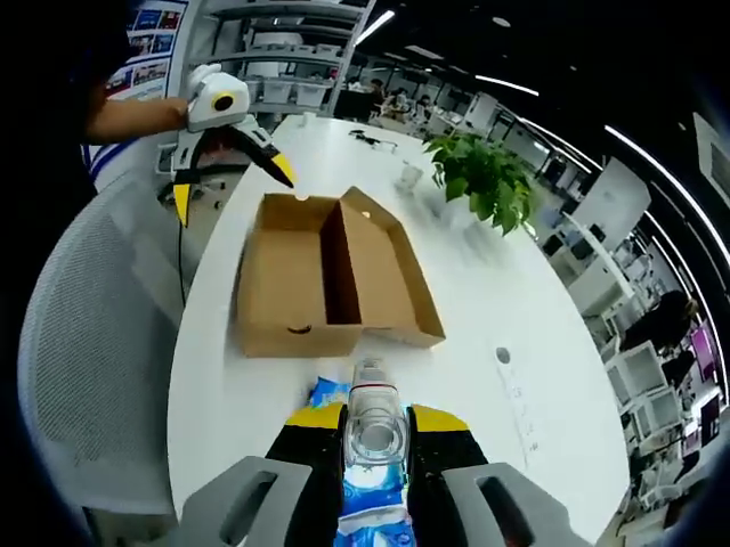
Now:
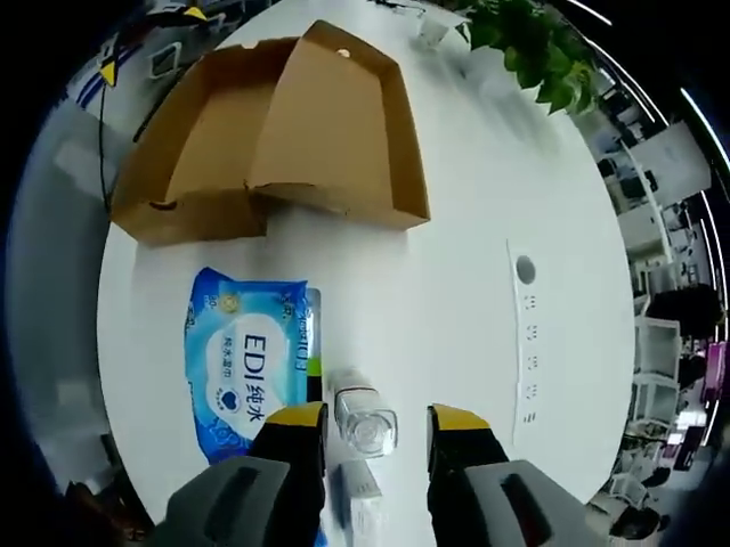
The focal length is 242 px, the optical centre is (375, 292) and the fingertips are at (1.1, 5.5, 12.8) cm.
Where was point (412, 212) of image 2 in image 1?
[434, 334]
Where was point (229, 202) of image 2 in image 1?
[347, 333]
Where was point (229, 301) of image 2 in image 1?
[340, 397]
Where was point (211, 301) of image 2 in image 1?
[327, 398]
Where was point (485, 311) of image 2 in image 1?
[483, 386]
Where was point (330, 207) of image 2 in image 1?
[393, 337]
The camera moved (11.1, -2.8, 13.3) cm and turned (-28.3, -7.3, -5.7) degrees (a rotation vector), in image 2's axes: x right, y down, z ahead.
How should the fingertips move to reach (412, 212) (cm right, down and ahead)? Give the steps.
Same point in image 1: (434, 334)
Lens distortion: small
With the camera's turn undone = (434, 334) rotated by (28.3, 7.3, 5.7) degrees = (472, 218)
Parallax in x = 472 - 412 = 60 px
Pixels from centre = 472 - 375 = 97 px
Depth = (focal length · move right - pixels from centre · move ahead) / parallax = (242 · 11.1 - 97 · 13.3) / 60 = (2686.2 - 1290.1) / 60 = 1396.1 / 60 = 23.3 cm
Right of the camera ≈ 3.7 cm
Down from the camera ≈ -8.1 cm
From the fingertips = (right, down, depth) - fingertips = (3.7, -8.1, 23.3) - (1.1, 5.5, 12.8) = (2.6, -13.6, 10.5) cm
Is that point where the fingertips would close? no
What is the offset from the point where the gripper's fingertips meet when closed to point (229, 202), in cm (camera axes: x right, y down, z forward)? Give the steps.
Same point in image 1: (347, 333)
Lens distortion: too large to triangulate
Depth ≈ 14.6 cm
Right of the camera ≈ -10.8 cm
Down from the camera ≈ -6.7 cm
From the fingertips = (right, down, depth) - fingertips = (-10.8, -6.7, 14.6) - (1.1, 5.5, 12.8) = (-11.9, -12.2, 1.8) cm
Is that point where the fingertips would close? no
